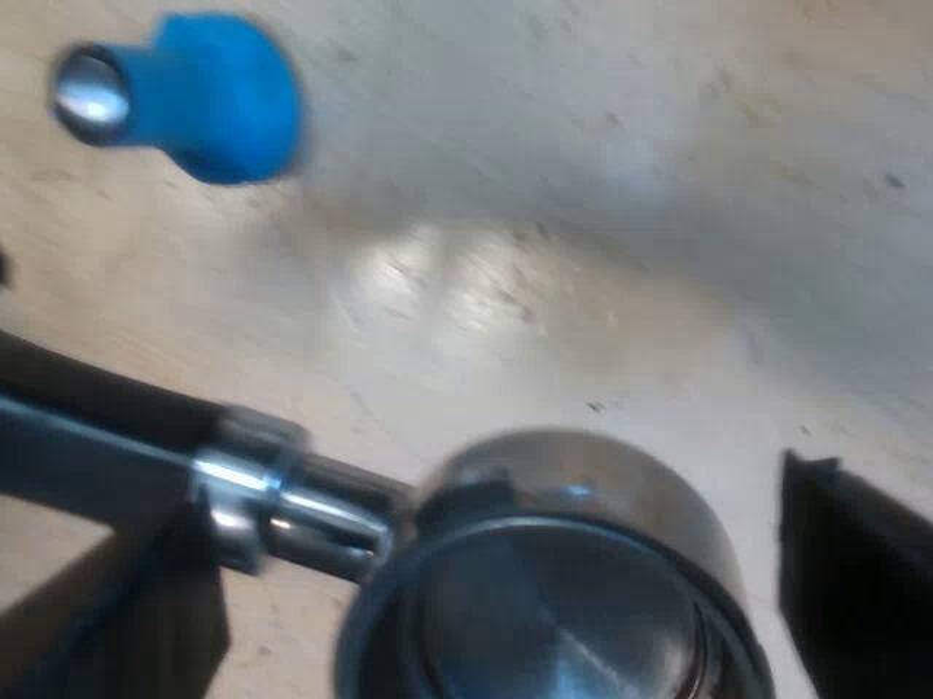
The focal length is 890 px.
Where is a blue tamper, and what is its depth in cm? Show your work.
Position in the image: (209, 95)
Edge pixels: (53, 99), (301, 99)
Size in pixels = 301 - 53 = 248 px
True size ~ 7.2 cm
Distance from the camera = focal length * true size / size in pixels = 890 * 7.2 / 248 = 25.8 cm
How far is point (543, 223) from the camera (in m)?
0.267
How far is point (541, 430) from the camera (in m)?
0.284
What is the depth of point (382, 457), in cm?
30.3
